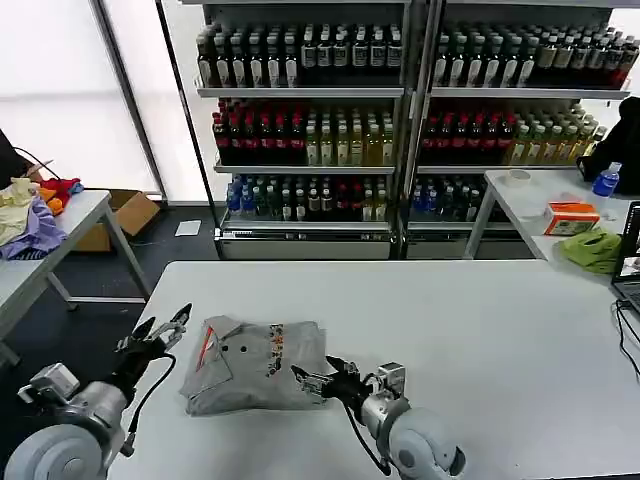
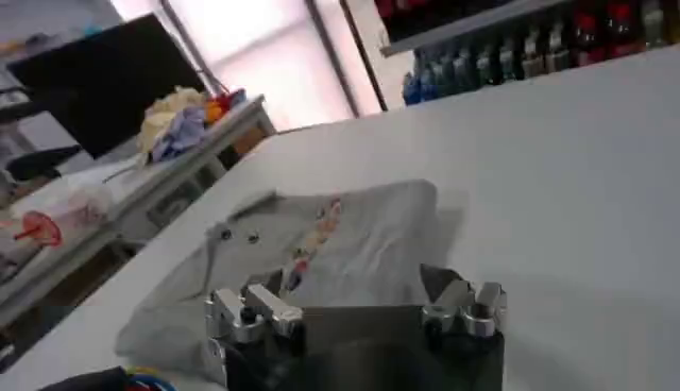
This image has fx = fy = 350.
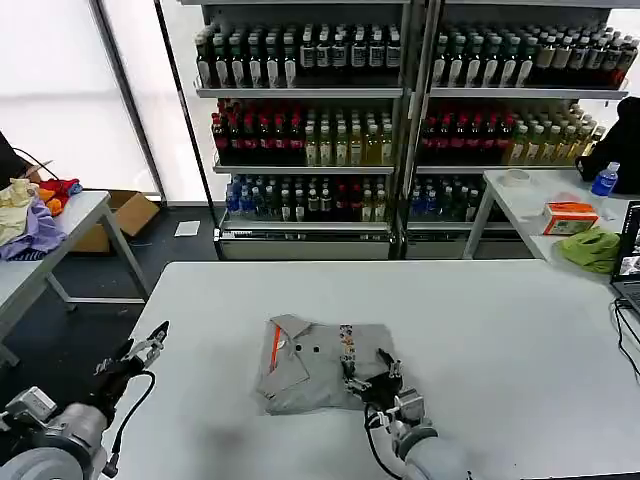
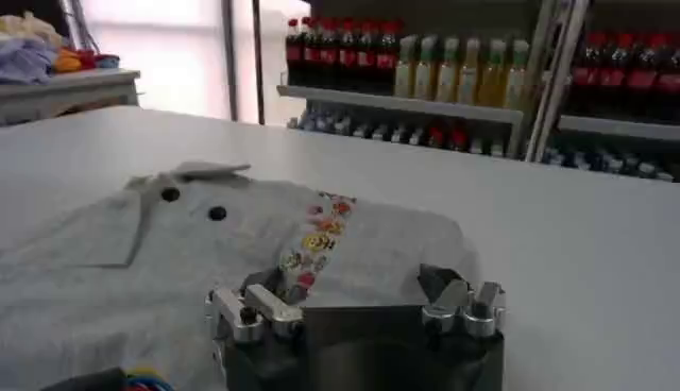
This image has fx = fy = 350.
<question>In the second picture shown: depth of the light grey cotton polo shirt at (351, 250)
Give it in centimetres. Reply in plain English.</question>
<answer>Maybe 30.7 cm.</answer>
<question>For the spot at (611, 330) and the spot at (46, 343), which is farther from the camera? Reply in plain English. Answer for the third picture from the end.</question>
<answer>The spot at (46, 343) is farther.</answer>
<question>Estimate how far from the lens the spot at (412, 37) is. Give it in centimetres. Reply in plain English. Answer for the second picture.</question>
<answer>Around 123.2 cm.</answer>
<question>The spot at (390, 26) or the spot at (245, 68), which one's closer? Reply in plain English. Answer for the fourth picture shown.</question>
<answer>The spot at (390, 26) is nearer.</answer>
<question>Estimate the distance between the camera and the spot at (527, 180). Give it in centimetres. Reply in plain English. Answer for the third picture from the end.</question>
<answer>Roughly 29.8 cm.</answer>
